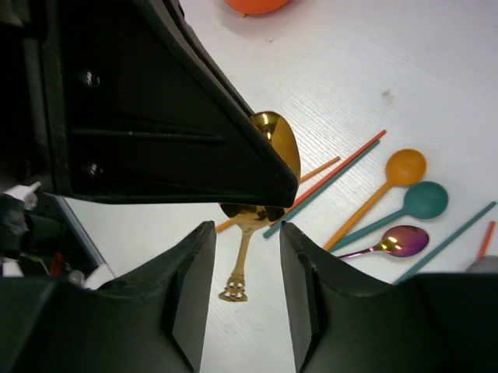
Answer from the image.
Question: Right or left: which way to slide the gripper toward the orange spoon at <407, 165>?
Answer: Easy: right.

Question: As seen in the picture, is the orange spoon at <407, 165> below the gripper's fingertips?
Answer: No.

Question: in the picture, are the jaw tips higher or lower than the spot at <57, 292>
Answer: In the picture, the jaw tips appear higher than the spot at <57, 292>.

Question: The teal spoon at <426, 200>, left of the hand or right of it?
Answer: The answer is right.

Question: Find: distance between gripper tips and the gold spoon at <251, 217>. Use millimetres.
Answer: I'd put it at 23 mm.

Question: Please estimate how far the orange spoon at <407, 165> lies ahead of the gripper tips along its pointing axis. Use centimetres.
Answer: It's 16.6 cm.

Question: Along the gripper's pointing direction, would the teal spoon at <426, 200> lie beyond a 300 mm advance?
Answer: no

